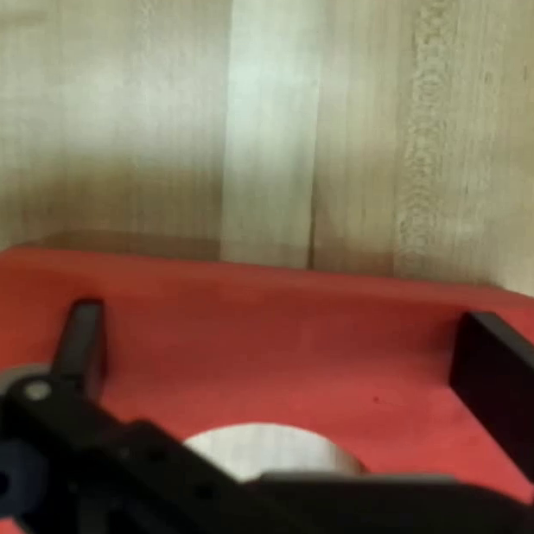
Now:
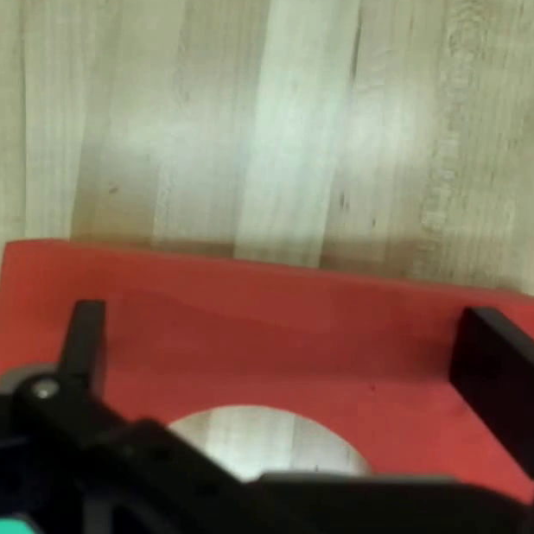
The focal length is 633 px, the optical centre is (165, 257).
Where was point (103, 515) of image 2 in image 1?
on the gripper
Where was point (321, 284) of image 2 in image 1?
moved
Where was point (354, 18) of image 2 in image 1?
[309, 210]
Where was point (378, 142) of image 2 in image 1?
hidden
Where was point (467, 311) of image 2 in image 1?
on the gripper
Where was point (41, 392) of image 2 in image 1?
on the gripper
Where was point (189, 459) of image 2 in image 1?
on the gripper
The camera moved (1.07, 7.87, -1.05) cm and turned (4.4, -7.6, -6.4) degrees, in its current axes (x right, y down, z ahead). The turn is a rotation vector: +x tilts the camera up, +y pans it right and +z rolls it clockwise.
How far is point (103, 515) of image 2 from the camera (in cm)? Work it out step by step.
Match in image 1: it moves with the camera, so can't triangulate
Depth ≈ 9.4 cm
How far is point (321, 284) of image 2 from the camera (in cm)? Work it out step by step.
Match in image 1: it moved, so can't triangulate
Depth ≈ 16.2 cm
